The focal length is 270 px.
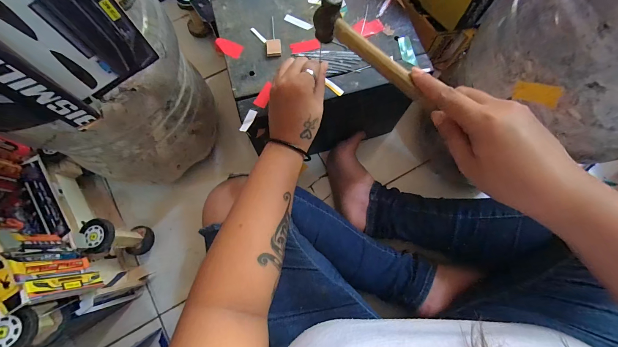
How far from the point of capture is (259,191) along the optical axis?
0.29 meters

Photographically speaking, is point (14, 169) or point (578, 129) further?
point (14, 169)

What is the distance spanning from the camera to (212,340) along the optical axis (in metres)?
0.21

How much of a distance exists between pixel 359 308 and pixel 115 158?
1.337ft

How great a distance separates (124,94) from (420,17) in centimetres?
52.5

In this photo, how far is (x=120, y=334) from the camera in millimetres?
470

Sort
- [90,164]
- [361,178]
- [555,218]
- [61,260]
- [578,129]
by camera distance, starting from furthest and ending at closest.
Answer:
[361,178], [90,164], [61,260], [578,129], [555,218]

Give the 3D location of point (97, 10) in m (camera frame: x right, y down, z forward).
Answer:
(-0.141, -0.109, 0.181)

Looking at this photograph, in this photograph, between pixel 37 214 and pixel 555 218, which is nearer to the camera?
pixel 555 218

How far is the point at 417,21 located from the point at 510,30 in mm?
271

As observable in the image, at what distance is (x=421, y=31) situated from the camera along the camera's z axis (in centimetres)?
54.3

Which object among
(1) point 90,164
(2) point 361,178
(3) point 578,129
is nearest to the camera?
(3) point 578,129

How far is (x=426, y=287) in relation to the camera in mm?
442

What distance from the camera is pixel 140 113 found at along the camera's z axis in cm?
33.3

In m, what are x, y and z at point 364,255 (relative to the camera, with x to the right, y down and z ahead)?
(0.089, 0.133, 0.440)

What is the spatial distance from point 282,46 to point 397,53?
0.16 meters

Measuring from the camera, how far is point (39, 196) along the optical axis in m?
0.41

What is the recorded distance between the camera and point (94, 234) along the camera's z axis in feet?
1.32

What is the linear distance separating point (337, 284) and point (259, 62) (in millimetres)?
333

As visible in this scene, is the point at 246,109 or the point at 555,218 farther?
the point at 246,109

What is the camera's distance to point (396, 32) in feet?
1.30

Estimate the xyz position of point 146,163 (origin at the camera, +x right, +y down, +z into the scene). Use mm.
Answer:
(-250, -16, 417)

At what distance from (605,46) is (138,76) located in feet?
1.50
